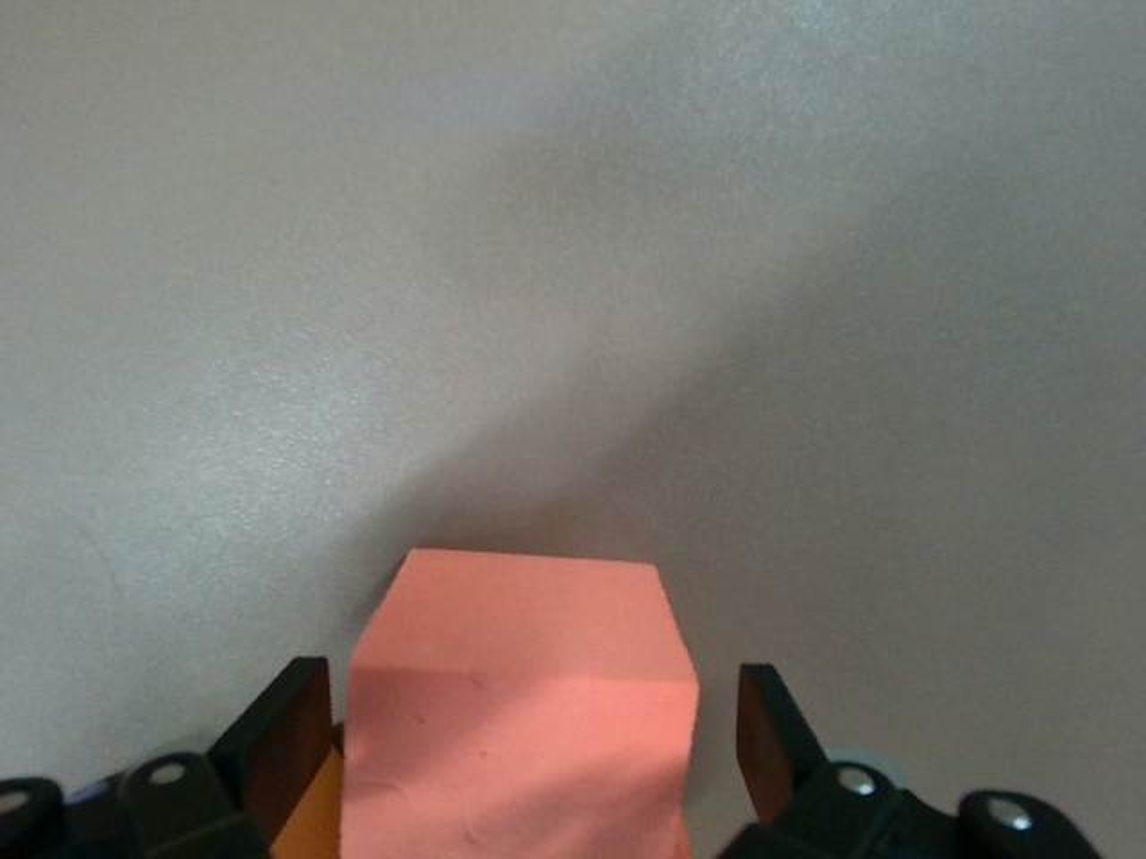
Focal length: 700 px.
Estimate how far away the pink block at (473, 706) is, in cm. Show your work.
Actual span ~ 6.0 cm
Opposite edges: (348, 702), (694, 715)
Span in the image = sqrt((694 - 348)**2 + (715 - 702)**2) = 346 px
Distance from the camera = focal length * actual span / span in the image = 700 * 6.0 / 346 = 12.1 cm
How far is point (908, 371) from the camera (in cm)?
17.2
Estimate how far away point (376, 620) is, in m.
0.134
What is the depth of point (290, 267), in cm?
16.3
